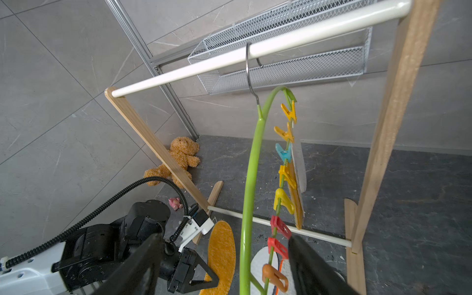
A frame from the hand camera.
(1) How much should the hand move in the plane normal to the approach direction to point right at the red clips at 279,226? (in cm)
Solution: It's 7.4 centimeters right and 11.3 centimeters down.
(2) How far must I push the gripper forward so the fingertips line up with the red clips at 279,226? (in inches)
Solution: Close to 4.1 inches.
